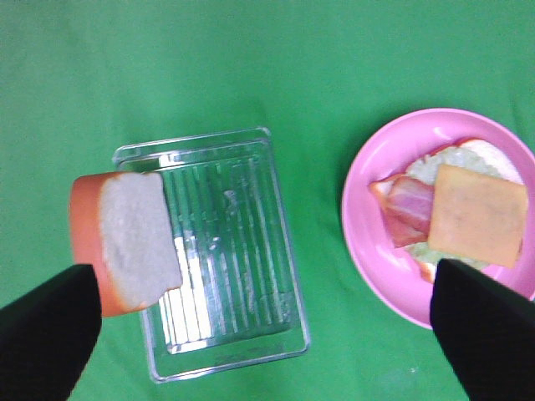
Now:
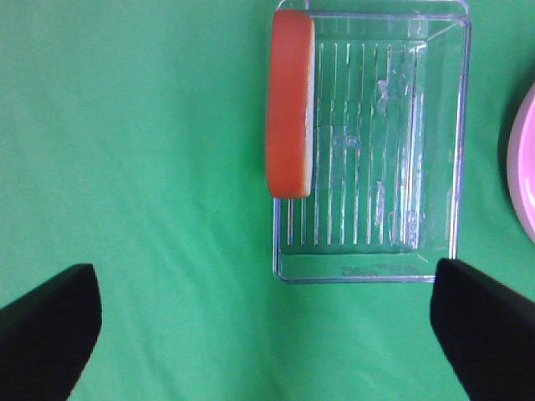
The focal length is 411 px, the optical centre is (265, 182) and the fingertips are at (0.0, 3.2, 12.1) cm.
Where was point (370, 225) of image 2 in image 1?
[246, 313]
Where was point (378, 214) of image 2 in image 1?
[250, 301]
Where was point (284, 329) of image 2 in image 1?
out of view
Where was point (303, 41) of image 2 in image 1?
[93, 199]
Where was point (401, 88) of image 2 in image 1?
[246, 193]
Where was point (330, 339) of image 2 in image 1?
out of view
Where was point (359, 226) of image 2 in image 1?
[236, 316]
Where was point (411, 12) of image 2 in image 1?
[225, 143]
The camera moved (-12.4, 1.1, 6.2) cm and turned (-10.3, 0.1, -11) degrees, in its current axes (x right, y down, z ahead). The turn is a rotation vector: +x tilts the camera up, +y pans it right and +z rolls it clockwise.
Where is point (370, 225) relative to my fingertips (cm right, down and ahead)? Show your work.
Match in image 1: (246, 313)
Lens distortion: small
Without the rotation = (246, 313) rotated by (10.3, -0.1, 11) degrees = (229, 230)
Disparity in x = 229 − 370 = -141 px
Pixels from centre = 229 − 265 = -36 px
Depth = (focal length × move right − pixels from centre × move ahead) / disparity = (411 × (-12.4) − (-36) × 6.2) / (-141) = (-5096.4 − (-223.2)) / (-141) = -4873.2 / (-141) = 34.6 cm
Right of the camera = (x − centre x) × depth / focal length = (370 − 265) × 34.6 / 411 = 8.8 cm
Down from the camera = (y − centre y) × depth / focal length = (225 − 182) × 34.6 / 411 = 3.6 cm
From the fingertips = (right, down, depth) − fingertips = (8.8, 3.6, 34.6) − (0.0, 3.2, 12.1) = (8.8, 0.4, 22.5) cm
Between the fingers? no
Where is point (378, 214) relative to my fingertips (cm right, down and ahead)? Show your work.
Match in image 1: (250, 301)
Lens distortion: small
Without the rotation = (250, 301) rotated by (10.3, -0.1, 11) degrees = (235, 220)
Disparity in x = 235 − 378 = -143 px
Pixels from centre = 235 − 265 = -30 px
Depth = (focal length × move right − pixels from centre × move ahead) / disparity = (411 × (-12.4) − (-30) × 6.2) / (-143) = (-5096.4 − (-186)) / (-143) = -4910.4 / (-143) = 34.3 cm
Right of the camera = (x − centre x) × depth / focal length = (378 − 265) × 34.3 / 411 = 9.4 cm
Down from the camera = (y − centre y) × depth / focal length = (214 − 182) × 34.3 / 411 = 2.7 cm
From the fingertips = (right, down, depth) − fingertips = (9.4, 2.7, 34.3) − (0.0, 3.2, 12.1) = (9.4, -0.5, 22.2) cm
Between the fingers? no
